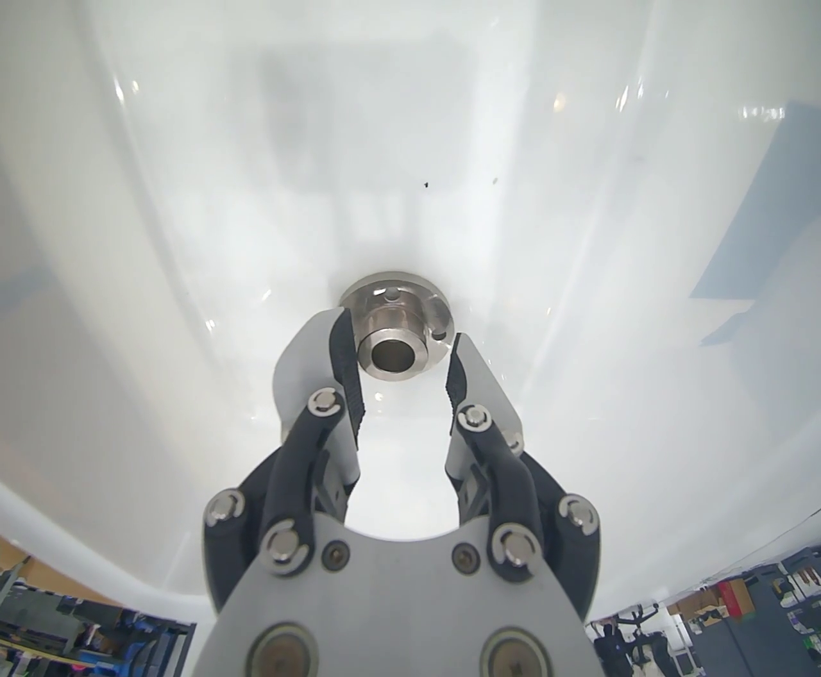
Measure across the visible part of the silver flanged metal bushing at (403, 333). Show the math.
True size ≈ 4.6 cm
Opposite edges: (383, 272), (417, 375)
Size in pixels = √((417 - 383)² + (375 - 272)²) = 108 px
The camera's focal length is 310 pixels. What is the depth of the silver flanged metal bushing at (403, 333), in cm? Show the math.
Distance = focal length × true size / size in pixels = 310 × 4.6 / 108 = 13.2 cm
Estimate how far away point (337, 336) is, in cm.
11.1
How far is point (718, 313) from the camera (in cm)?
15.1
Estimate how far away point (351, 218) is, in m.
0.118
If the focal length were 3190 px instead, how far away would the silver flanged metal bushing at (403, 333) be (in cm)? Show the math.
Distance = focal length × true size / size in pixels = 3190 × 4.6 / 108 = 135.9 cm
